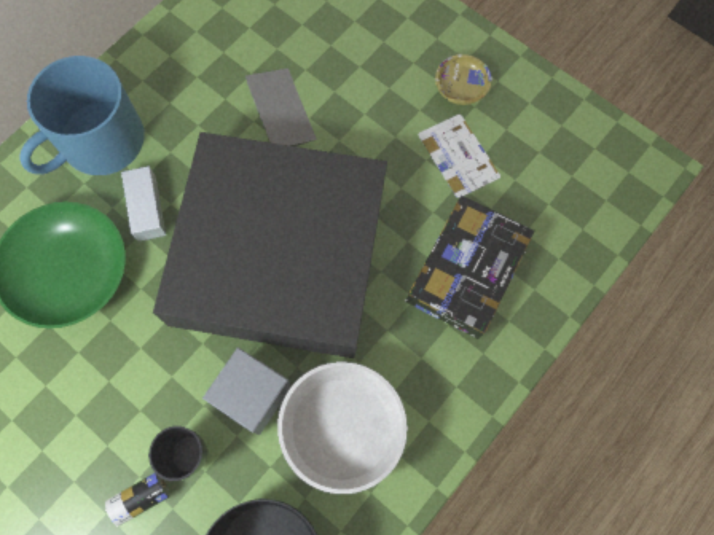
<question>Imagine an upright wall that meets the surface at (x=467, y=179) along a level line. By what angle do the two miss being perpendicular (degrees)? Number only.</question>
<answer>0</answer>
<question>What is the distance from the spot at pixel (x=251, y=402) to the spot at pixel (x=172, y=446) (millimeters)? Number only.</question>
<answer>95</answer>
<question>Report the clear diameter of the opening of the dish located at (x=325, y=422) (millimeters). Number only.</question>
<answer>106</answer>
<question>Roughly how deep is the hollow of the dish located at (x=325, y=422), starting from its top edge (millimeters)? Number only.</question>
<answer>42</answer>
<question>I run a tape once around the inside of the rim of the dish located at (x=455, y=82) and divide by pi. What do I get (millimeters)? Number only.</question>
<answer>55</answer>
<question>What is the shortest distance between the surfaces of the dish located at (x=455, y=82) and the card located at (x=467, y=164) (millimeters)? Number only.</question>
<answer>11</answer>
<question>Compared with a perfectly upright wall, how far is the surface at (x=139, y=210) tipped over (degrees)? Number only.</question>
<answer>90</answer>
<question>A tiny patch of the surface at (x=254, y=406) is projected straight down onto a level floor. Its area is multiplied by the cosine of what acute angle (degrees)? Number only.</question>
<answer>0</answer>
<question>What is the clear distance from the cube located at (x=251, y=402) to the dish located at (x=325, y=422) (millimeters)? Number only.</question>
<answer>5</answer>
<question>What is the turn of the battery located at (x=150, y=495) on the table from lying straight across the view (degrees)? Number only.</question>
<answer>31</answer>
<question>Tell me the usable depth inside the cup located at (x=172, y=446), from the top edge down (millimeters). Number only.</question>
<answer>53</answer>
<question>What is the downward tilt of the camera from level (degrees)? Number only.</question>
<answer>71</answer>
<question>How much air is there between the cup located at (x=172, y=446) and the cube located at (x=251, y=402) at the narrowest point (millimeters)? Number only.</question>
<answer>27</answer>
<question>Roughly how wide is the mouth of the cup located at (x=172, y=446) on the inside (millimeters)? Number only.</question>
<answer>41</answer>
